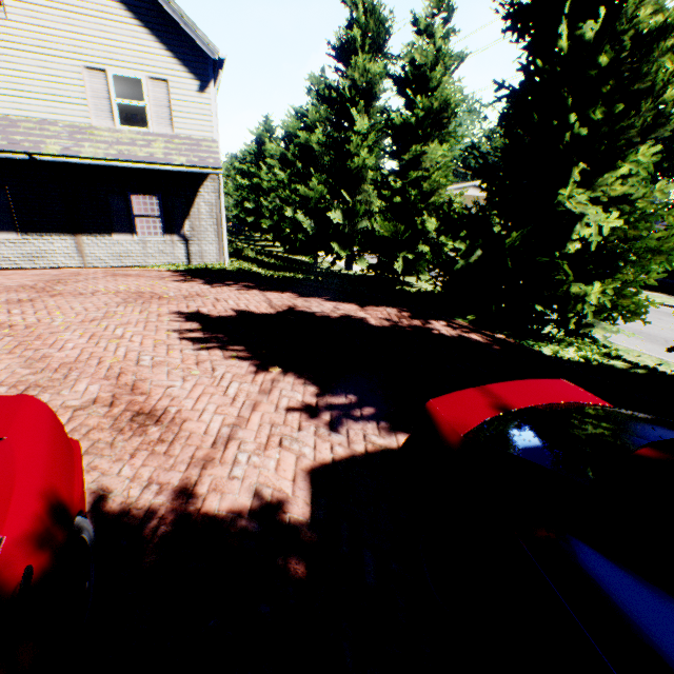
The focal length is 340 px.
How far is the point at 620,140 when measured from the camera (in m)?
6.79

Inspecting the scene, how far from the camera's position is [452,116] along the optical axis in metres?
11.1

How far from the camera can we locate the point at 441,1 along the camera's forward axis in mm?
10180

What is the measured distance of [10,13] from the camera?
30.8 feet

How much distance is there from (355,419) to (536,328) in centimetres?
657

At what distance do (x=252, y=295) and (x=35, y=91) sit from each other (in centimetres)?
948

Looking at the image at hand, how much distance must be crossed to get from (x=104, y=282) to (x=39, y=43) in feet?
23.9

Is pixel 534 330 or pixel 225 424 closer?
pixel 225 424

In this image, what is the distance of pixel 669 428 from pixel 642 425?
15 cm

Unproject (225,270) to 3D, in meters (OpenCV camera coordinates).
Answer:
(-3.89, -2.34, 11.80)

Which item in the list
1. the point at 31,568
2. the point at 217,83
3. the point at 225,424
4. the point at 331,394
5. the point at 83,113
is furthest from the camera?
the point at 217,83

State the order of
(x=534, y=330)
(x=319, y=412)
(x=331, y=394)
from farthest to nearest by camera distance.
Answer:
(x=534, y=330) → (x=331, y=394) → (x=319, y=412)

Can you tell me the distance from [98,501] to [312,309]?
213 inches

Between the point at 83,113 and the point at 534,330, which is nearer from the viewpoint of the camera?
the point at 534,330

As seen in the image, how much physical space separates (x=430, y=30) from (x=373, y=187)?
15.6 feet

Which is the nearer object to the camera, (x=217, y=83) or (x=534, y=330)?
(x=534, y=330)

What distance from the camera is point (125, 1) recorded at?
1014cm

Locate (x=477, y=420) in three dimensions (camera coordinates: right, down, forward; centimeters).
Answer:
(103, 62, 248)

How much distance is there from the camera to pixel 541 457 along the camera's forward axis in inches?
75.0

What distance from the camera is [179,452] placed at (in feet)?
10.9

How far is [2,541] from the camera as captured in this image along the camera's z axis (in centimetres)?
144

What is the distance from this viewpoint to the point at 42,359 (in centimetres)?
465

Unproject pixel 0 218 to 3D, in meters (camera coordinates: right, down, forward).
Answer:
(-10.73, -3.78, 10.75)
